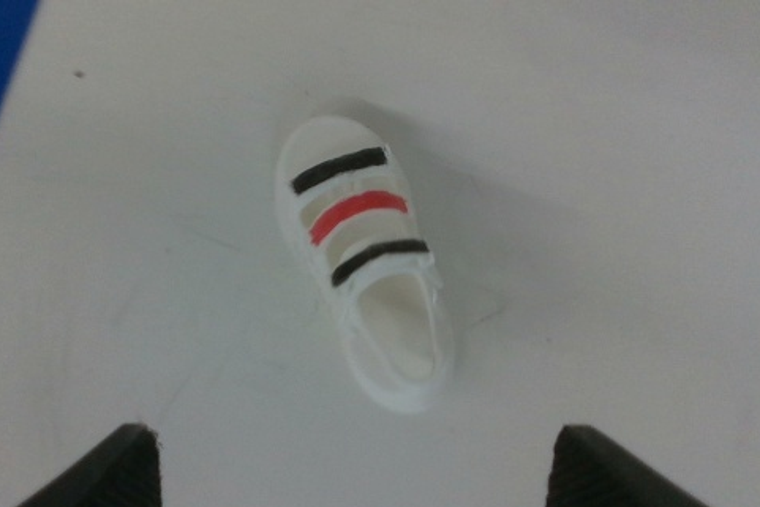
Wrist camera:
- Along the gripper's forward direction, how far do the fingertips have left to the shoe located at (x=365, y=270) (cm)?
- Roughly 15.6 cm.
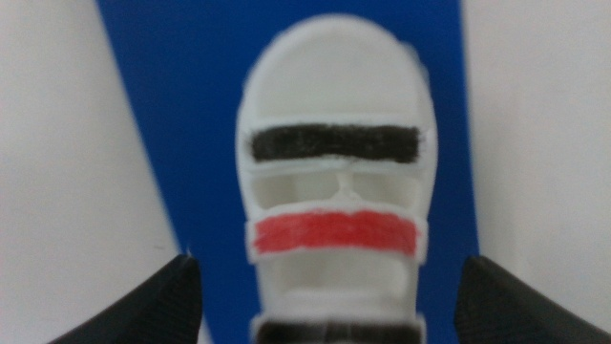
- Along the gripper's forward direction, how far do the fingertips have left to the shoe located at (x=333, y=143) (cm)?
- Roughly 0.8 cm.
